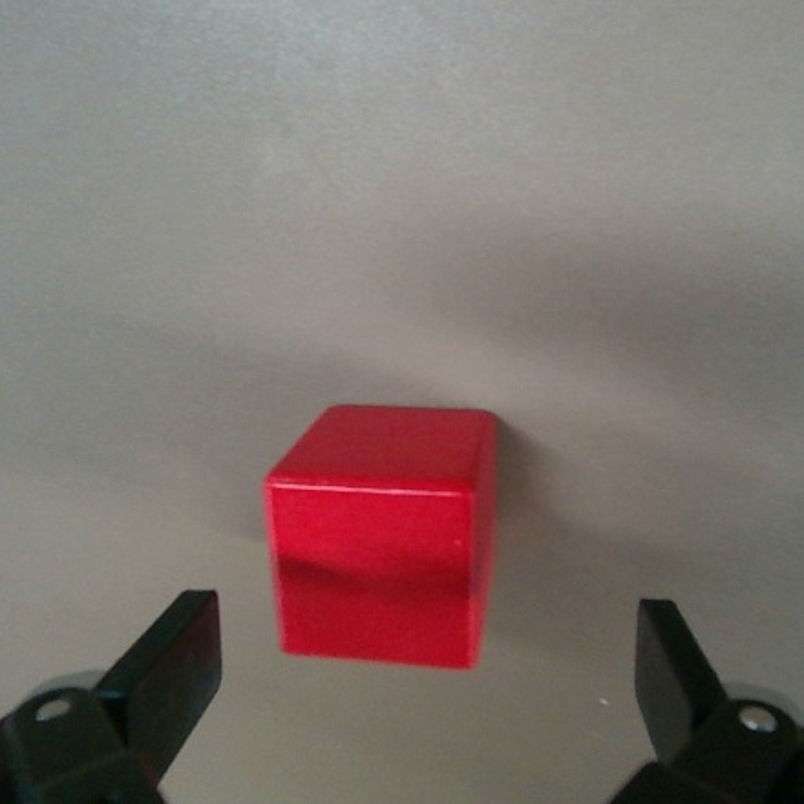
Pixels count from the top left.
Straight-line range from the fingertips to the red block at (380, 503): 4cm.
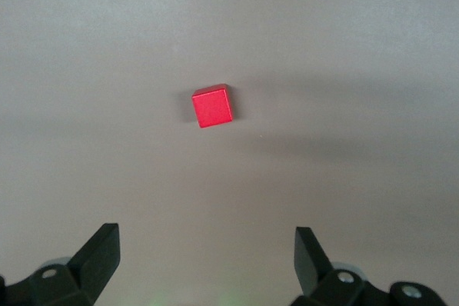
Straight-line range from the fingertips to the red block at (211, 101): 28cm.
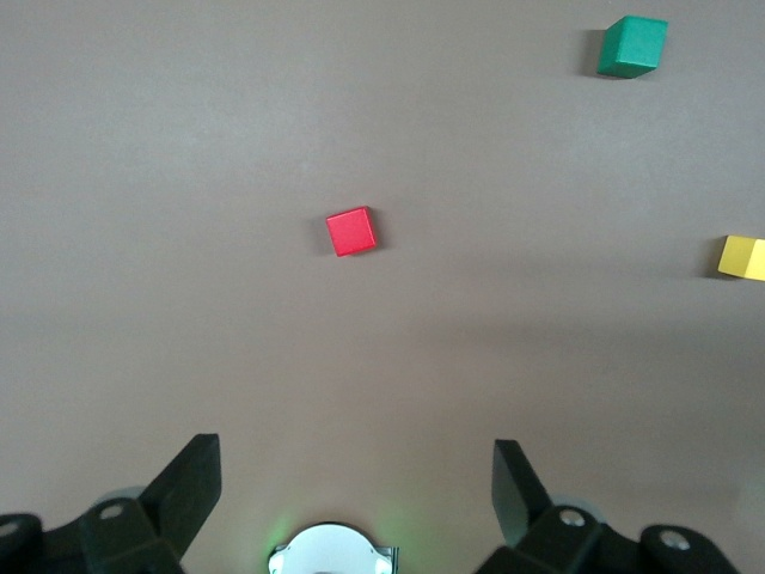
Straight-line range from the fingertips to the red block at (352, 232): 42cm.
